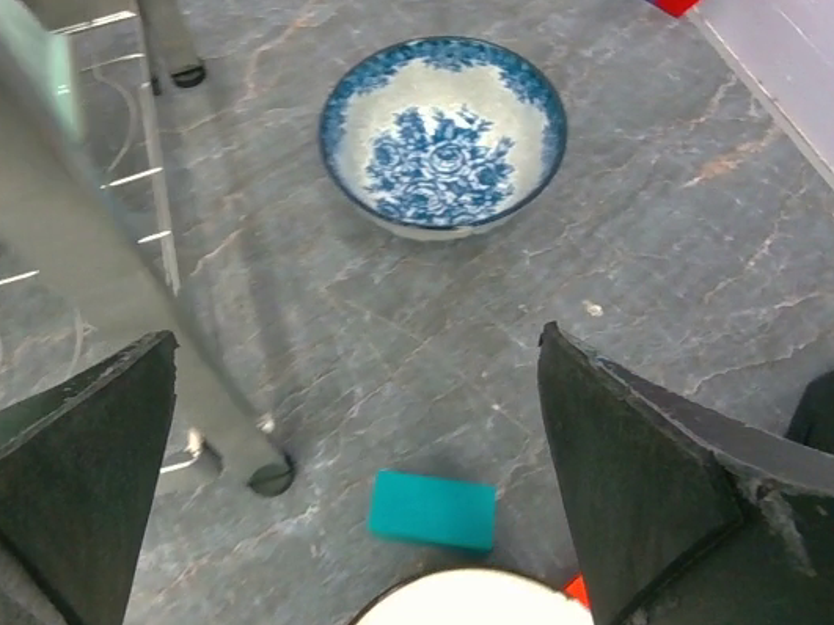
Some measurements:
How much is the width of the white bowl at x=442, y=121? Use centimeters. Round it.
11cm or so.
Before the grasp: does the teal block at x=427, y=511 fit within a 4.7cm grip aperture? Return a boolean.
True
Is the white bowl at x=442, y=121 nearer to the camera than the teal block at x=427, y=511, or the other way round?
The teal block, by the look of it.
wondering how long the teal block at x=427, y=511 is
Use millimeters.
49mm or so.
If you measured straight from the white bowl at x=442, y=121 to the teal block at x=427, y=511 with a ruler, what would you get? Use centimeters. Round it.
roughly 21cm
